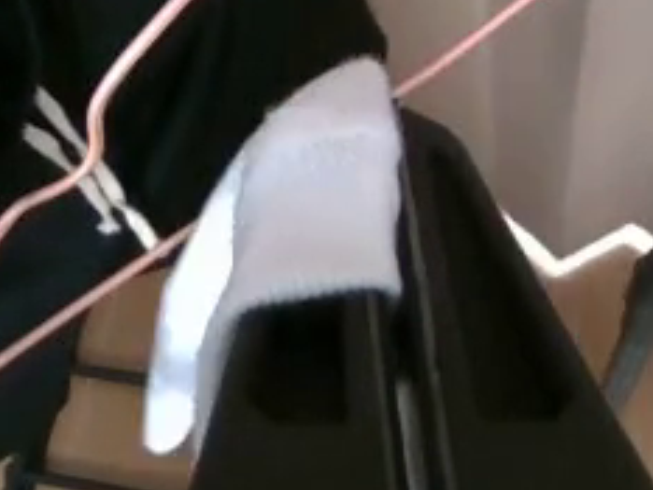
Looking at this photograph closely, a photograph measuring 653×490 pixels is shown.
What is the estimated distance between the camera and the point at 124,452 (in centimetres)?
136.1

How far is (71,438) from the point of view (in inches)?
54.28

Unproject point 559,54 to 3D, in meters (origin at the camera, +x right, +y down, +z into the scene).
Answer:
(0.235, -0.193, 0.906)

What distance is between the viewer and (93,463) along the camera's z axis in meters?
1.361

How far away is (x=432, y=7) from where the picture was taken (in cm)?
88.1

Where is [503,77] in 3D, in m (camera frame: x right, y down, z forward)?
(0.191, -0.182, 0.969)

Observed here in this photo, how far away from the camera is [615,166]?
3.603 ft

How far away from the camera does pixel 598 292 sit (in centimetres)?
134.7

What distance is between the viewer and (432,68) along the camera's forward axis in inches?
36.58

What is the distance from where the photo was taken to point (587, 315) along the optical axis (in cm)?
133.2

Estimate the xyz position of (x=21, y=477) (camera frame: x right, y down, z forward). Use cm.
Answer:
(-44.9, 34.0, 134.4)

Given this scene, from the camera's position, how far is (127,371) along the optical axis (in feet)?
4.586
